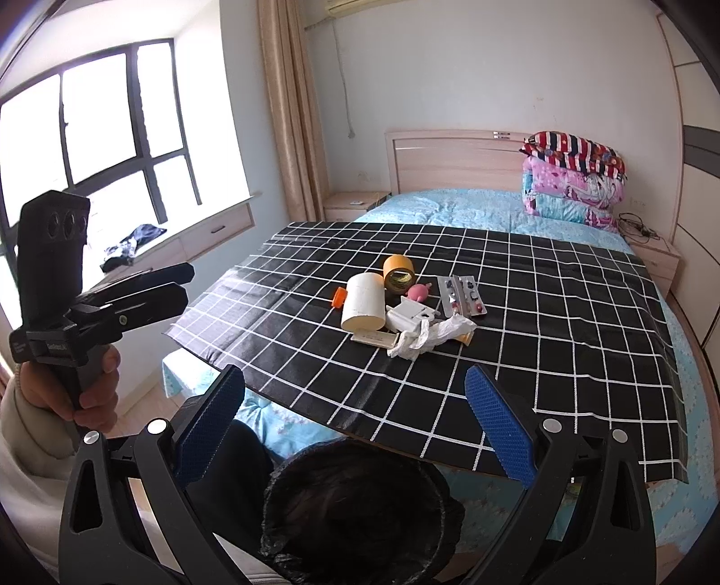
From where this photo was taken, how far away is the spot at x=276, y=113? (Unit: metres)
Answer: About 1.583 m.
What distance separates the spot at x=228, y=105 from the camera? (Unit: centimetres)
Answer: Somewhere near 135.1 cm.
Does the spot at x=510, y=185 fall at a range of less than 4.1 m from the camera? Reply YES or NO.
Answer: YES
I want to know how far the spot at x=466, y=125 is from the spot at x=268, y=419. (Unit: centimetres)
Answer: Best guess: 204.1 cm.
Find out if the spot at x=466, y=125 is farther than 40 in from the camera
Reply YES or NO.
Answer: YES
